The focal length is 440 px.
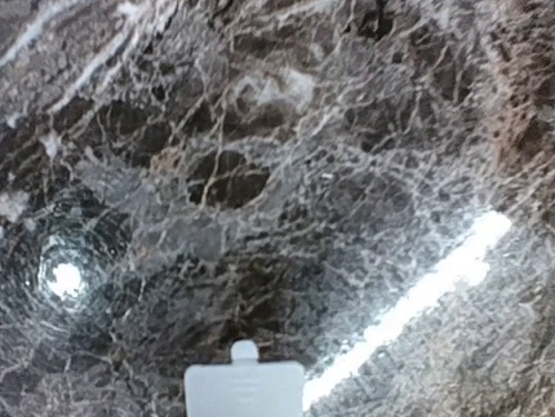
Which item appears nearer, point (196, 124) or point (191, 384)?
point (191, 384)

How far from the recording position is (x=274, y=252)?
112mm

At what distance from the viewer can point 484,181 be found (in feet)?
0.380

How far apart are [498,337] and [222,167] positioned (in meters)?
0.097

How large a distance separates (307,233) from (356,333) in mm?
31

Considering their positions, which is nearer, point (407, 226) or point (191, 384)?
point (191, 384)

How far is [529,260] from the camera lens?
12.0 centimetres

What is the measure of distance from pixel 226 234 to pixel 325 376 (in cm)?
4.9

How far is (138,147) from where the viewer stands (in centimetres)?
10.5

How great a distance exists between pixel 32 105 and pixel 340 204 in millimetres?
83

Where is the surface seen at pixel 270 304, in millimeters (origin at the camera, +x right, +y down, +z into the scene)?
(-2, 25, 113)

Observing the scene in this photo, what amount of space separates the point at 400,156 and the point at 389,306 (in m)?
0.040

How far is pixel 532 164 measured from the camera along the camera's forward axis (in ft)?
0.384

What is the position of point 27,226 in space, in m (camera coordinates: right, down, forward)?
(-0.065, 0.004, 0.104)

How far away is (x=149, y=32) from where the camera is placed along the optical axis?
0.335 feet

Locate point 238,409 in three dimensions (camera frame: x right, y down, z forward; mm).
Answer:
(-7, 40, 83)

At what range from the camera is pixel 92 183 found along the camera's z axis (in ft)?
0.344

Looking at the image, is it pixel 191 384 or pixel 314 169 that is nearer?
pixel 191 384

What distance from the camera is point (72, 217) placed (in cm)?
10.5

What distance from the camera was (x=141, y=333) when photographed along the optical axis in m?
0.110

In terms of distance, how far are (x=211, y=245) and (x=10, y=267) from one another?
0.056 m
